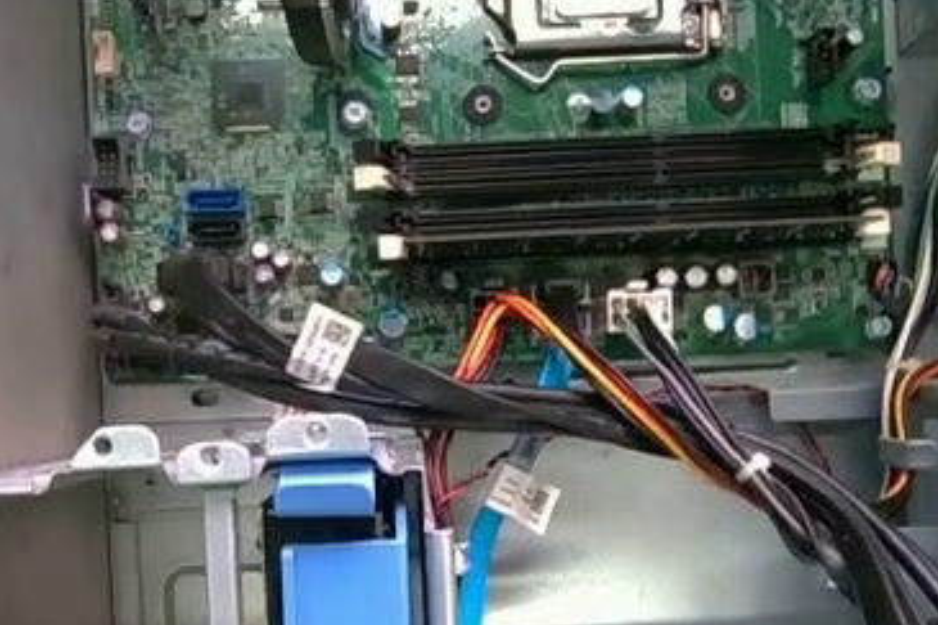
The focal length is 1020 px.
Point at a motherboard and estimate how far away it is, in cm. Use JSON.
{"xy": [433, 50], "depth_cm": 31.0}
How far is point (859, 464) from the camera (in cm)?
32.3
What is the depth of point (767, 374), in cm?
32.2
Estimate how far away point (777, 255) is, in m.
0.310
